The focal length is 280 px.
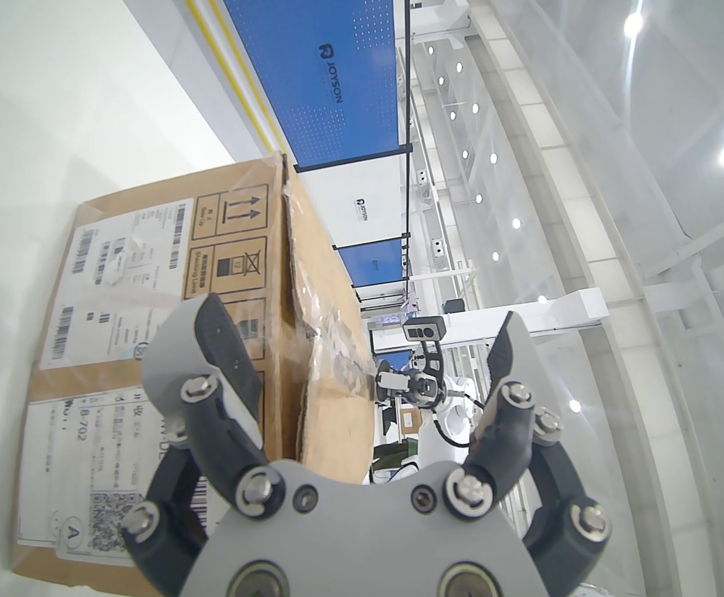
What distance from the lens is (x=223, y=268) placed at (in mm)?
152

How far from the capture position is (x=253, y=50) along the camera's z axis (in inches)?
67.74

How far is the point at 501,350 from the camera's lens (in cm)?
10.1

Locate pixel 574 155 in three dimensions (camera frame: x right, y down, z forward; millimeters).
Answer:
(3859, -2620, 4855)

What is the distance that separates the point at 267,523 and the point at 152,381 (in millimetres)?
52

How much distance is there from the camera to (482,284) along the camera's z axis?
6630 millimetres

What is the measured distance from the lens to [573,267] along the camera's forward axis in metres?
4.996

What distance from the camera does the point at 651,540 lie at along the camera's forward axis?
3.705 meters

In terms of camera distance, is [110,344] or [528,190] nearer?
[110,344]

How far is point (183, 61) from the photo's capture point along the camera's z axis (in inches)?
50.59

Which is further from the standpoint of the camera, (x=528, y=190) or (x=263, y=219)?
(x=528, y=190)

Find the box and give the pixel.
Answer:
(323, 285)

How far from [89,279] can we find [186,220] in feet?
0.228

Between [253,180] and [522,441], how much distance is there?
7.28 inches

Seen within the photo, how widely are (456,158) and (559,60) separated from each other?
2.991 meters

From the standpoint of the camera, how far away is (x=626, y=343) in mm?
4049

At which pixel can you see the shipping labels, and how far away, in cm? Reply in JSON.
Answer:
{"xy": [130, 250], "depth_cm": 16.7}

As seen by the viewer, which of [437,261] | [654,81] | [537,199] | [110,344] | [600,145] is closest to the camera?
[110,344]

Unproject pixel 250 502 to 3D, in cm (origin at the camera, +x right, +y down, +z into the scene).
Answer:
(-2.4, 4.3, 5.7)
